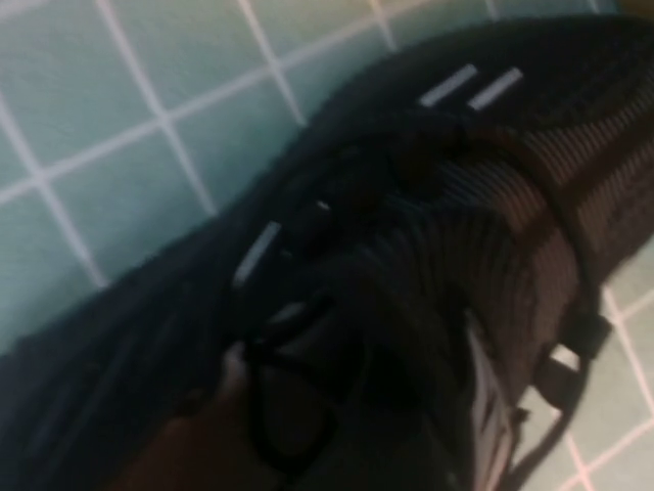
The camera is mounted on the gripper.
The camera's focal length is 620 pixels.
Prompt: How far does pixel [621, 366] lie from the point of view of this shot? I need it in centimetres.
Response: 25.4 cm, roughly.

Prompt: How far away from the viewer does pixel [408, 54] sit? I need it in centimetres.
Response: Estimated at 21.7 cm.

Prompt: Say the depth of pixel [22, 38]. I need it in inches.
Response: About 7.3 in.

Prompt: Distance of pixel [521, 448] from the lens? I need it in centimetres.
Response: Looks like 24.3 cm.

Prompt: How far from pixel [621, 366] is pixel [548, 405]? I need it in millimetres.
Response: Looks like 37 mm.

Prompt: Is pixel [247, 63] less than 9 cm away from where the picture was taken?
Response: no

